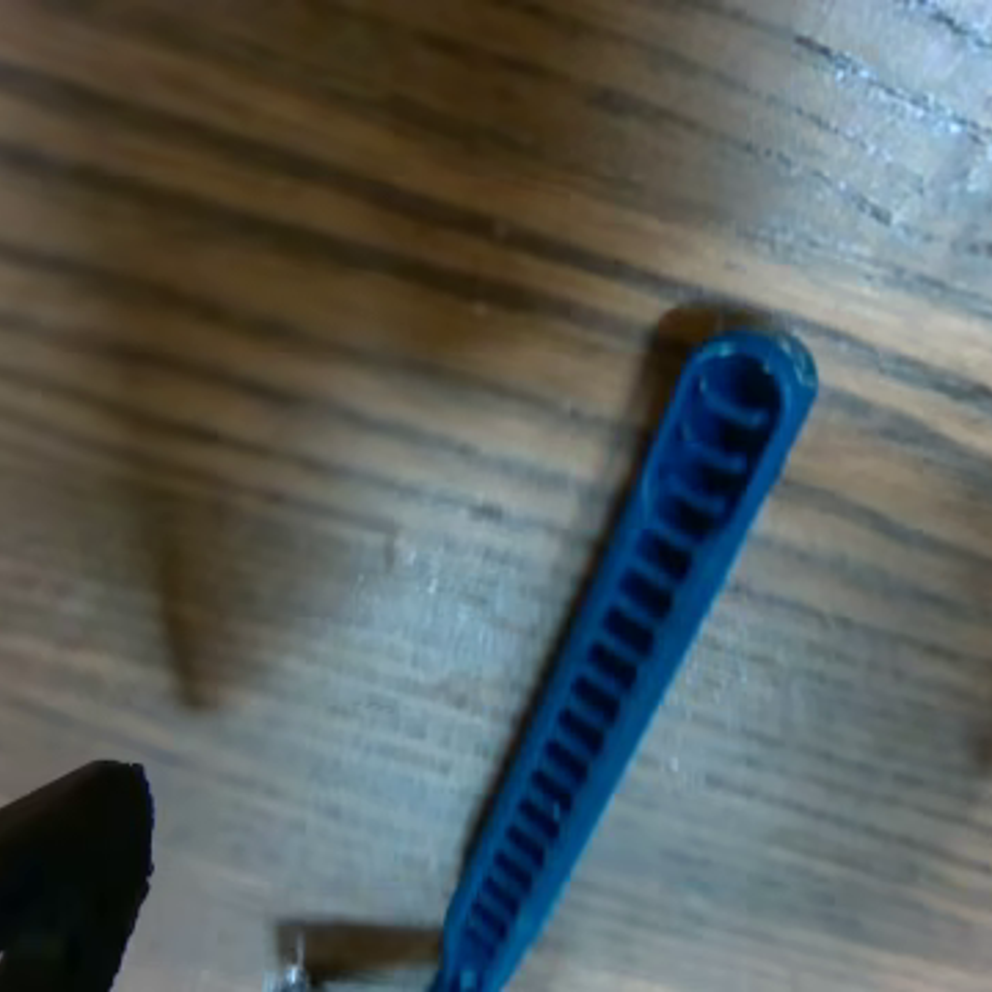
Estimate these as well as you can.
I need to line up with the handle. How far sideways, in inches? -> From here, 0.3 inches right.
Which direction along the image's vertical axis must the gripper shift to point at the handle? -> Looks like up.
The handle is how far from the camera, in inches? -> Roughly 3.6 inches.
